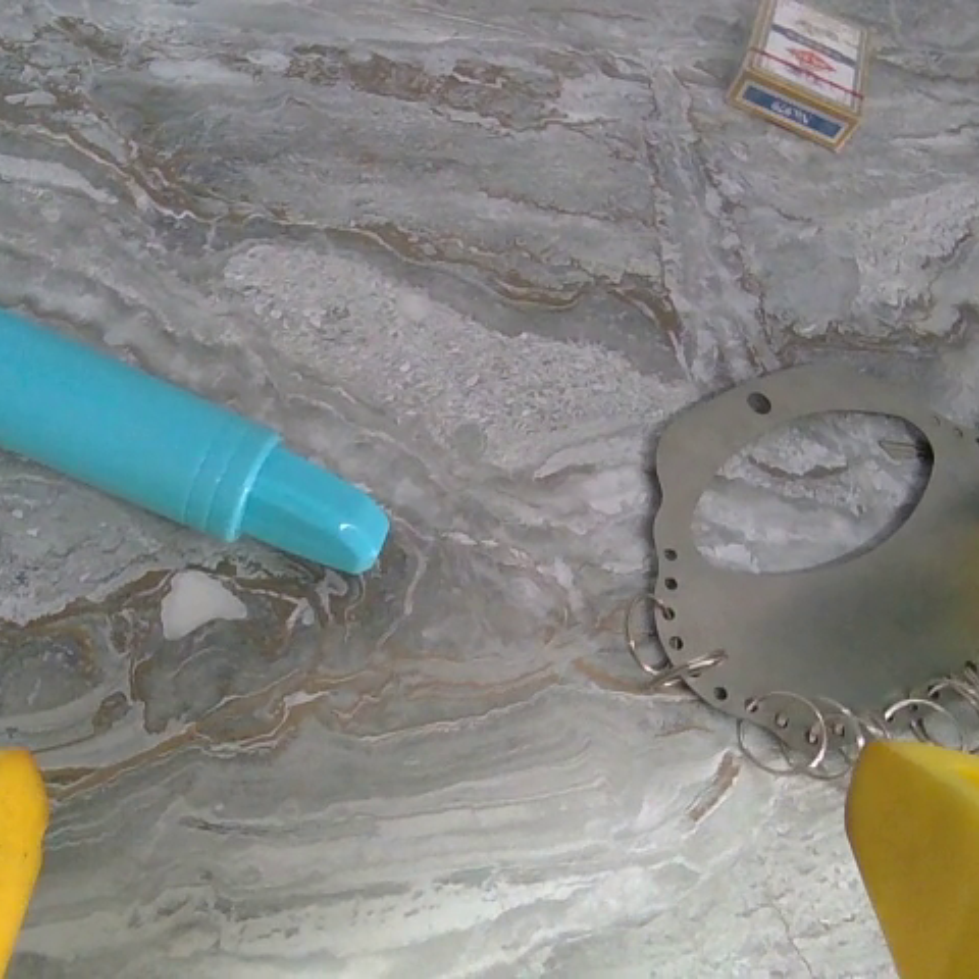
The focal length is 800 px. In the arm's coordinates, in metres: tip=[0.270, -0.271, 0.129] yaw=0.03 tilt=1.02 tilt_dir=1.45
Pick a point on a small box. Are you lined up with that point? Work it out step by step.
Small box: pixel (802, 70)
Going straight down, the gripper lands at: (326, 884)
Offset right in the image ≈ 0.195 m
Offset up in the image ≈ 0.348 m
Image right, in the arm's axes = (cos(yaw), sin(yaw)) = (cos(0.03), sin(0.03)) = (1.000, 0.030)
Image up, in the arm's axes = (-sin(yaw), cos(yaw)) = (-0.030, 1.000)
Move = offset right × image right + offset up × image up = 0.195 × (1.000, 0.030) + 0.348 × (-0.030, 1.000) = (0.185, 0.354) m
Target = tip + move = (0.270, -0.271) + (0.185, 0.354) = (0.455, 0.083) m
Distance to move = √(0.185² + 0.354²) = 0.399 m
Lined up (within 0.02 m)? 0.399 ≥ 0.02, so no
